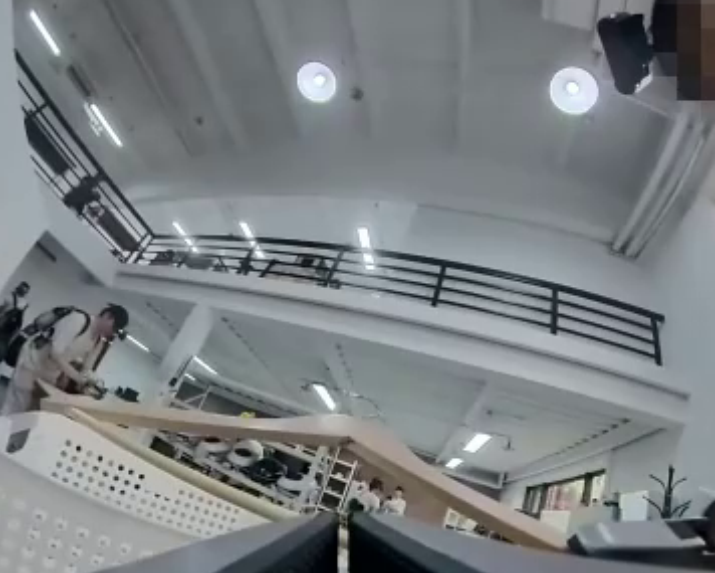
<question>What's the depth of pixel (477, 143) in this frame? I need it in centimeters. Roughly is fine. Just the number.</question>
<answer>430</answer>
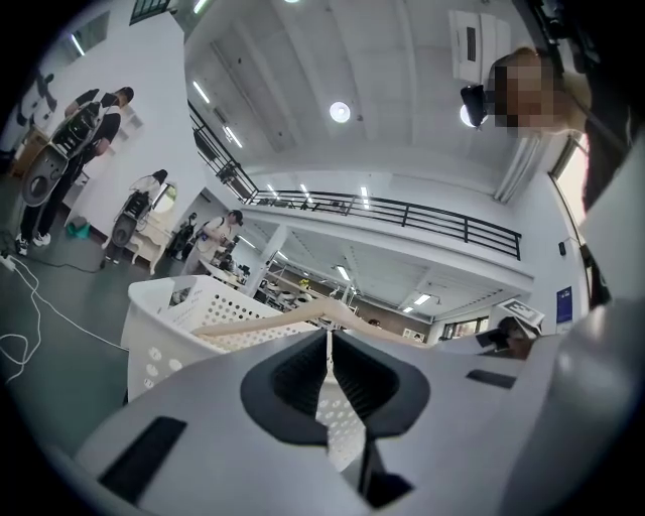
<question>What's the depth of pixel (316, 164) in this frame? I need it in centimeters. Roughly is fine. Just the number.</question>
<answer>441</answer>
